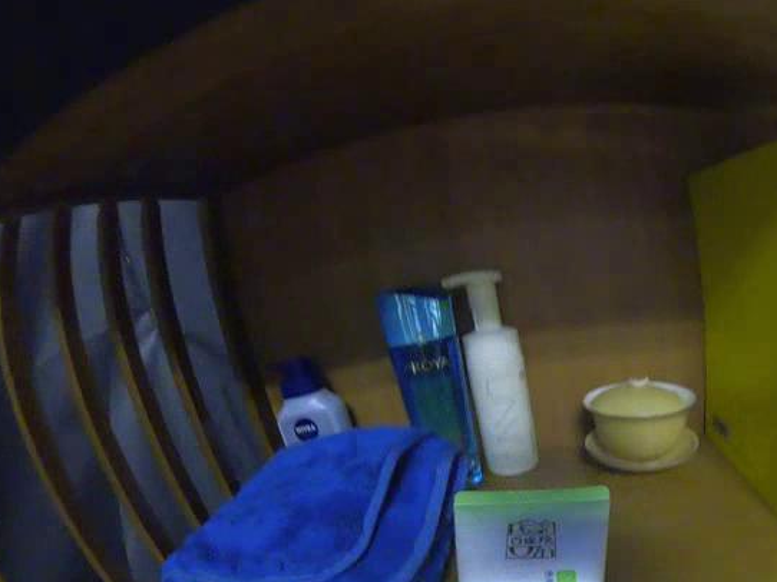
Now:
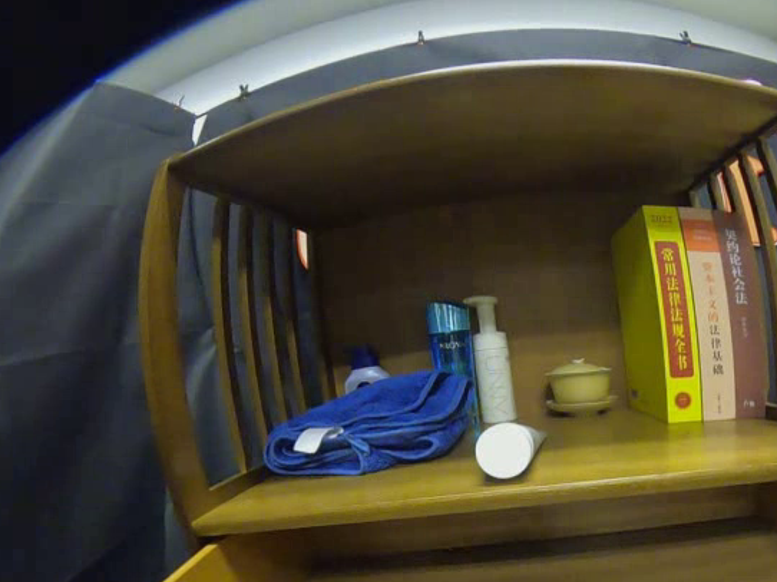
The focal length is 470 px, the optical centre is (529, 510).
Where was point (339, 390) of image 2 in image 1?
[273, 430]
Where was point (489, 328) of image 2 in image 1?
[490, 326]
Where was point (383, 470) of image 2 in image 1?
out of view
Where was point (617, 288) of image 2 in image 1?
[700, 259]
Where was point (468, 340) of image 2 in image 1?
[454, 350]
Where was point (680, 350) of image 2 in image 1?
out of view
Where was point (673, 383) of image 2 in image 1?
out of view
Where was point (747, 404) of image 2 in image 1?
out of view
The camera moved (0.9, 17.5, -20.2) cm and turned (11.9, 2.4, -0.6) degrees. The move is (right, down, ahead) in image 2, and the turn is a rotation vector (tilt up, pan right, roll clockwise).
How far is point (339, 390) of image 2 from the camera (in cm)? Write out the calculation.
In image 1: (273, 430)
Lens distortion: too large to triangulate
Depth by eye ≈ 60.0 cm
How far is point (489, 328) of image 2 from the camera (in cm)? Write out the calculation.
In image 1: (490, 326)
Lens distortion: too large to triangulate
Depth by eye ≈ 54.5 cm
